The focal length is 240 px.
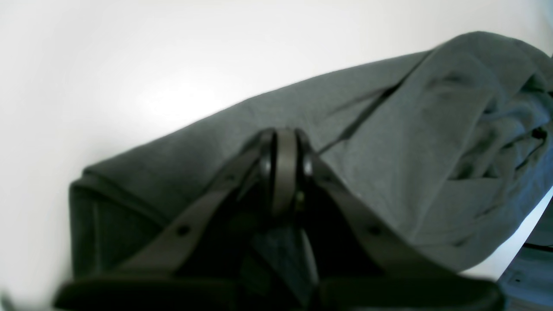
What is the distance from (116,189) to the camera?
0.318 ft

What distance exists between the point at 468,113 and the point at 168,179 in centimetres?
21.2

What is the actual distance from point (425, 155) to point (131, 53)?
0.18 meters

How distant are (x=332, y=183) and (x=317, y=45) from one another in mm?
99

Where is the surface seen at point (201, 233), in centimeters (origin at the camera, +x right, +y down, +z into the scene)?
(-2.1, 2.0, 6.2)

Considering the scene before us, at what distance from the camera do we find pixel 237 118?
127mm

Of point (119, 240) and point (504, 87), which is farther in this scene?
point (504, 87)

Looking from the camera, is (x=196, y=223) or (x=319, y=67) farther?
(x=319, y=67)

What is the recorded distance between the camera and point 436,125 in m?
0.17

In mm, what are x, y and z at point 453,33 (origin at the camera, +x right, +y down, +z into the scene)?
(136, -98, 183)

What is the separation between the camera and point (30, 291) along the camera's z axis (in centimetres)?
10.6

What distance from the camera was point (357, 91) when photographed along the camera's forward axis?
150 mm

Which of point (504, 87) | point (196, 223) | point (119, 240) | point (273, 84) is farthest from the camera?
point (504, 87)

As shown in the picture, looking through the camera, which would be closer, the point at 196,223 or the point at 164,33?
the point at 196,223

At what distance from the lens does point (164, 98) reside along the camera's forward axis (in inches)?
4.50

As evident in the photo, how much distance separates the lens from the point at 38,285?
0.11 metres

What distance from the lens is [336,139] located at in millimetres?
139

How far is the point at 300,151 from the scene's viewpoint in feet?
0.32

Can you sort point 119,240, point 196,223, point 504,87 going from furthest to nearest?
point 504,87 → point 119,240 → point 196,223

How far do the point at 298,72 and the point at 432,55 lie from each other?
0.369 ft

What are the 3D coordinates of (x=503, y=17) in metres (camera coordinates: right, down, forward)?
(0.205, -0.129, 0.211)

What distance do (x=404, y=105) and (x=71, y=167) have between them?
0.19 meters

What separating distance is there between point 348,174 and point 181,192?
0.301 feet
